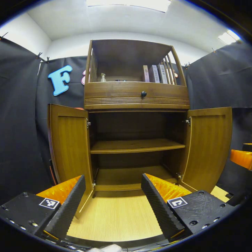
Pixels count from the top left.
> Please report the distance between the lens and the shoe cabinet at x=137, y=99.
49.8 cm
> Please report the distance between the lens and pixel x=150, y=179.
12.9 cm
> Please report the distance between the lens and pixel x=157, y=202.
8.2 cm
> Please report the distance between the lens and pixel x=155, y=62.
77.8 cm
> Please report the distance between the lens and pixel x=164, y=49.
57.5 cm
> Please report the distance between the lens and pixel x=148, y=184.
11.7 cm
